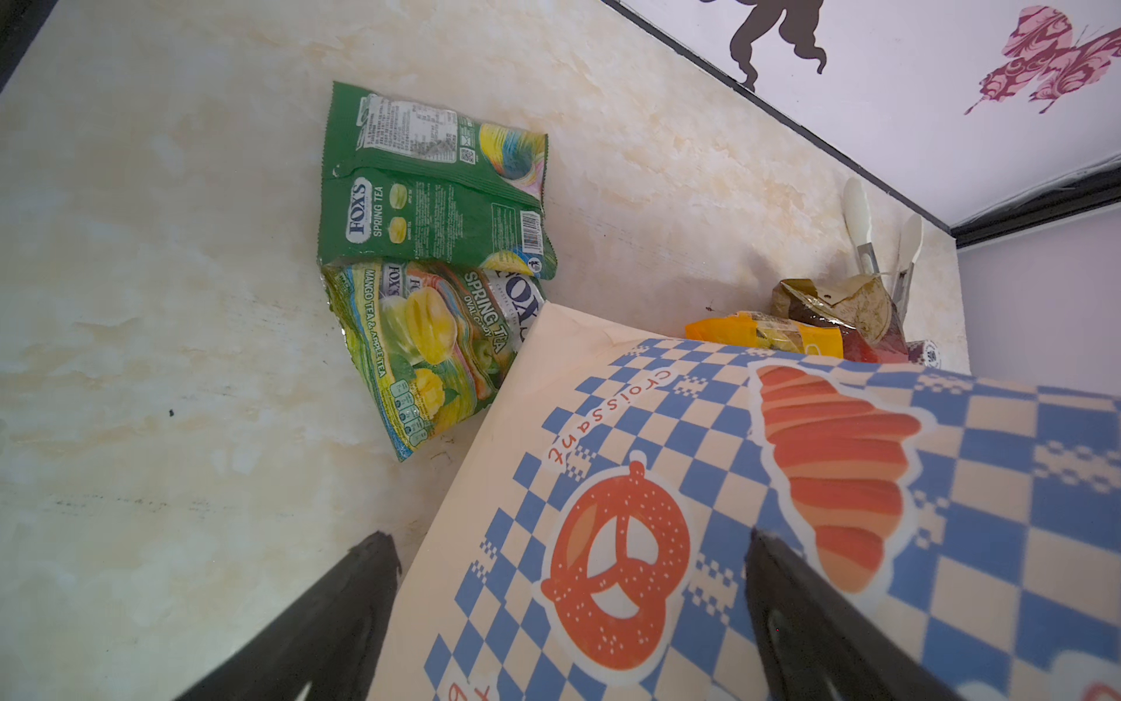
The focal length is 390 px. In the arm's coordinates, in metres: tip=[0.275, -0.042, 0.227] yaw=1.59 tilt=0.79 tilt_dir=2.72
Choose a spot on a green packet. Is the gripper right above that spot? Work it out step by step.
Green packet: pixel (434, 181)
Spot straight below the gripper: (489, 506)
Offset right in the picture ≈ -0.026 m
Offset up in the picture ≈ 0.198 m
Picture right, in the arm's axes = (cos(yaw), sin(yaw)) = (cos(1.59), sin(1.59)) = (-0.019, 1.000)
Picture up, in the arm's axes = (-sin(yaw), cos(yaw)) = (-1.000, -0.019)
Move = offset right · picture right + offset up · picture up = -0.026 · (-0.019, 1.000) + 0.198 · (-1.000, -0.019) = (-0.198, -0.030) m
New position = tip + move = (0.275, -0.042) + (-0.198, -0.030) = (0.077, -0.072) m
Length of the move = √((-0.198)² + (-0.030)²) = 0.200 m
Lined up (within 0.02 m)? 0.200 ≥ 0.02, so no
